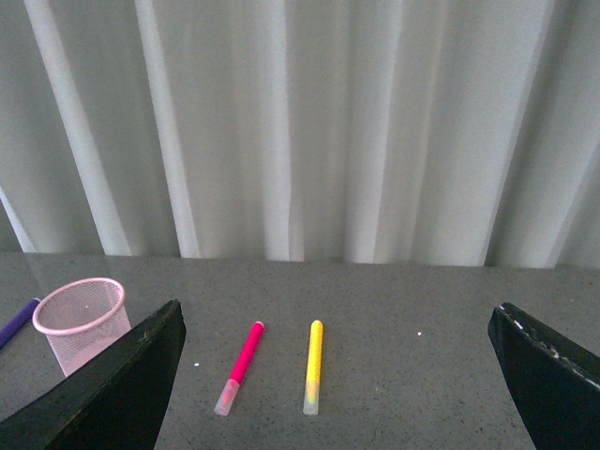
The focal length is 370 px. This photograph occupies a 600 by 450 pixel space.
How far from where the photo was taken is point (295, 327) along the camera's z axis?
50.9cm

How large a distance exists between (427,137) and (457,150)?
0.05 m

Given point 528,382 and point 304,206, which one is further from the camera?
point 304,206

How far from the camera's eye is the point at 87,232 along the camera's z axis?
706 mm

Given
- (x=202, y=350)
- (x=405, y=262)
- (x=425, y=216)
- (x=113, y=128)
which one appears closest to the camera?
(x=202, y=350)

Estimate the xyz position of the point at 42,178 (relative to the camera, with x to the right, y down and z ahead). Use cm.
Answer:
(-44.5, -8.8, 63.8)

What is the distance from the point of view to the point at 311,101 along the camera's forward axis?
0.55m

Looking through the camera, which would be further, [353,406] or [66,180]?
[66,180]

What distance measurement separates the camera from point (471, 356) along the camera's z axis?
0.46 m

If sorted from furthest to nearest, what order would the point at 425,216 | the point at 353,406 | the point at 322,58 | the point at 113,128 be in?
the point at 425,216 > the point at 113,128 > the point at 322,58 > the point at 353,406

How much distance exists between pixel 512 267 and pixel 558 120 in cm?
24.2

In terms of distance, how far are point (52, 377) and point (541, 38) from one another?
0.72 m

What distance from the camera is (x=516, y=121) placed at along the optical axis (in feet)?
1.68

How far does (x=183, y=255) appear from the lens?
67.2 centimetres

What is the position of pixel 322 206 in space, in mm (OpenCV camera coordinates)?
(37, -39, 645)

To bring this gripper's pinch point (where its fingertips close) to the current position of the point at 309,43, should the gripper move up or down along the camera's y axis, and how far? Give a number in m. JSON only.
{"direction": "up", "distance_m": 0.276}

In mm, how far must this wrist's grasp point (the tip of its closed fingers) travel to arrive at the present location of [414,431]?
348

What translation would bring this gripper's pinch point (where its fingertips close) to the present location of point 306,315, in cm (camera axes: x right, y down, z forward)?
(0.0, 9.9, 43.0)

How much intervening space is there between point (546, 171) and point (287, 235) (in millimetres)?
420

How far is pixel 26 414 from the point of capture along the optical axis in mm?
61

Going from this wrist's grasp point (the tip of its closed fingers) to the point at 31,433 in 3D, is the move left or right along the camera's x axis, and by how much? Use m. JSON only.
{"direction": "left", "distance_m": 0.050}

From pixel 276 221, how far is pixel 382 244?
18.7 centimetres

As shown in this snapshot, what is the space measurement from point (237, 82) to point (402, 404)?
48.4 centimetres

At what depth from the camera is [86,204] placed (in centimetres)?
66.8

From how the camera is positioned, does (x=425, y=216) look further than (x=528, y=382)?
Yes

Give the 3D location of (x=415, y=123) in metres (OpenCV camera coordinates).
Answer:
(0.174, -0.160, 0.561)

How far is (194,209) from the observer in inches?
24.00
